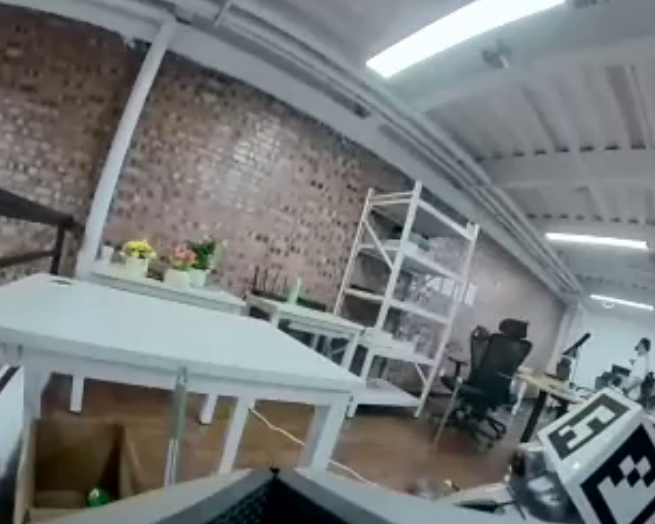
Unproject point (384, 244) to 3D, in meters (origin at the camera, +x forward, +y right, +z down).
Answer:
(2.905, 0.500, -0.155)

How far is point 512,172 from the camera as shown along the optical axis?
11.566 feet

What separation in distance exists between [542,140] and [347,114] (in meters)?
1.943

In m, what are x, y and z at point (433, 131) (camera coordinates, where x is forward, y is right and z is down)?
(2.890, 0.957, -1.177)

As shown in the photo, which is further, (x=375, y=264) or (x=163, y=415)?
(x=375, y=264)

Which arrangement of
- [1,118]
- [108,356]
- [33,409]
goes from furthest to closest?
[1,118], [33,409], [108,356]

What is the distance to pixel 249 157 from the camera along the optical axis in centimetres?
236.4

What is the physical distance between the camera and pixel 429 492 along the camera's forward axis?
5.180ft

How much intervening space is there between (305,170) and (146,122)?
125.9 centimetres

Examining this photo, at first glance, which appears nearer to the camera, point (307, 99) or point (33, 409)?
point (33, 409)

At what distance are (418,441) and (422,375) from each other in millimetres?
996

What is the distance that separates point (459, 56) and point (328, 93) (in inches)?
41.43

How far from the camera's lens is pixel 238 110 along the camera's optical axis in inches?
89.95

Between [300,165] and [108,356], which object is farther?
[300,165]

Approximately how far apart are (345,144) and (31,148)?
241.0 cm

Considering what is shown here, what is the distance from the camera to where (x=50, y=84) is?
1.501m

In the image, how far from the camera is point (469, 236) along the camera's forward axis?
3131mm

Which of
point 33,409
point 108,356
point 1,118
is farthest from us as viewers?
point 1,118

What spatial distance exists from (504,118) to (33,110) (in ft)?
12.225

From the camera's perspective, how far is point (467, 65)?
85.18 inches

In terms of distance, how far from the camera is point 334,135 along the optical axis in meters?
2.829

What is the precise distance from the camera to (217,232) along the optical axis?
2245mm

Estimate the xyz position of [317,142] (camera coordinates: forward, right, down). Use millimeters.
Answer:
(2727, -63, -1013)
